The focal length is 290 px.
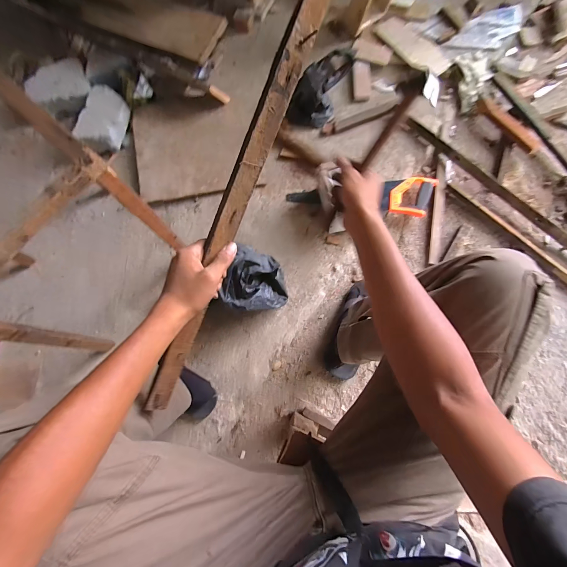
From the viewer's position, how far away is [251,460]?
0.72 m

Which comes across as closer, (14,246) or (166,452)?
(166,452)

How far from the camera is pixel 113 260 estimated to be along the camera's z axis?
2.801ft

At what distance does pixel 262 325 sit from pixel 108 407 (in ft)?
1.69

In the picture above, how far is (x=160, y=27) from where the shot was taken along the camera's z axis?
3.583 ft

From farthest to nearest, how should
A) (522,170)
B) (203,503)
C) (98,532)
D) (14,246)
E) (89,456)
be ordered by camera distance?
(522,170), (14,246), (203,503), (98,532), (89,456)

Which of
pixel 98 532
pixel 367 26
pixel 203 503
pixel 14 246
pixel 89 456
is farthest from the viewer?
pixel 367 26

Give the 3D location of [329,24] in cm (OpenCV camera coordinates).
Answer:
(16.3, -90.9, 105.2)

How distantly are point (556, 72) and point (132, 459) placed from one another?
60.23 inches

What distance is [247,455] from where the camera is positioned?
722 mm

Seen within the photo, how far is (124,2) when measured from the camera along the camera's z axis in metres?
1.12

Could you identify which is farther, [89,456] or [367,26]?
[367,26]

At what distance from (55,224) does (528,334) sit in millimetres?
1144

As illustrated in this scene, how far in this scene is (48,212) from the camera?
44.1 centimetres

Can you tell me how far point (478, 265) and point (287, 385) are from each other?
0.56 metres

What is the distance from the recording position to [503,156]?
891 mm

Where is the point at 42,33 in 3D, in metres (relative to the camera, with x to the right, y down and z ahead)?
(-0.848, -0.879, 1.081)

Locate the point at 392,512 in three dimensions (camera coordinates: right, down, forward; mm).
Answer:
(137, 289, 353)

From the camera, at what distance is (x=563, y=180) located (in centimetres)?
87.1

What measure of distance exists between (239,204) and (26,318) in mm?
818

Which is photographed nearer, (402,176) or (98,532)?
(98,532)

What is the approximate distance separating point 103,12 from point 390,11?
1.00 metres

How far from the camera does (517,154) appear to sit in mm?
894
